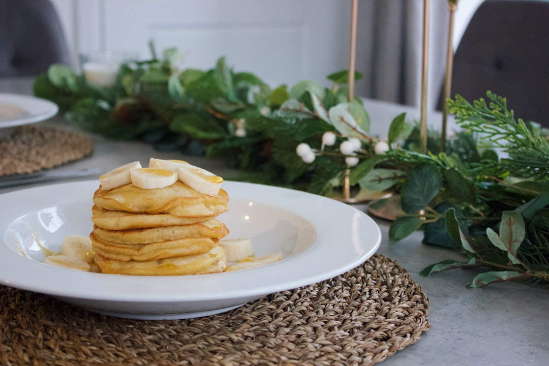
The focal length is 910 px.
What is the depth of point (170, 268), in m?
0.660
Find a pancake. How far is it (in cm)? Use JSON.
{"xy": [163, 233], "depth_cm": 65.9}
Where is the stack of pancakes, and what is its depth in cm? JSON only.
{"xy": [158, 231], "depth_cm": 65.7}
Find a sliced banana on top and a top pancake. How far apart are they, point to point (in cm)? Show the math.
Sliced banana on top: pixel (152, 178), depth ≈ 65.9 cm
Top pancake: pixel (162, 201), depth ≈ 65.4 cm
Gap in the image plane ≈ 1.8 cm
Depth gap = 65.9 − 65.4 = 0.5 cm
Total distance = √(gap in the image plane² + depth gap²) = √(1.8² + 0.5²) = 1.9 cm
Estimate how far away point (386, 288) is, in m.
0.740
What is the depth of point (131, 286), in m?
0.597
